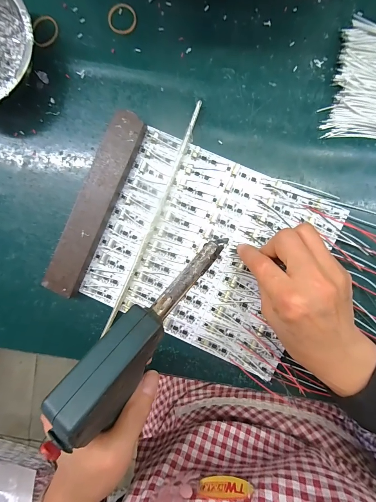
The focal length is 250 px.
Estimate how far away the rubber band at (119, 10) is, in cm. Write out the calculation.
Edge pixels: (122, 3), (122, 35)
Actual size ≈ 3.4 cm
Size in the image = 35 - 3 = 32 px
Depth = focal length × actual size / size in the image = 250 × 3.4 / 32 = 26.6 cm
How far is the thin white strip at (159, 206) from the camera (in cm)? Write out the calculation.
Edge pixels: (202, 101), (106, 331)
Actual size ≈ 26.6 cm
Size in the image = √((202 - 106)² + (331 - 101)²) = 249 px
Depth = focal length × actual size / size in the image = 250 × 26.6 / 249 = 26.7 cm
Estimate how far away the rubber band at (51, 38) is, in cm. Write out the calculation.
Edge pixels: (45, 15), (45, 48)
Actual size ≈ 3.6 cm
Size in the image = 48 - 15 = 33 px
Depth = focal length × actual size / size in the image = 250 × 3.6 / 33 = 27.3 cm
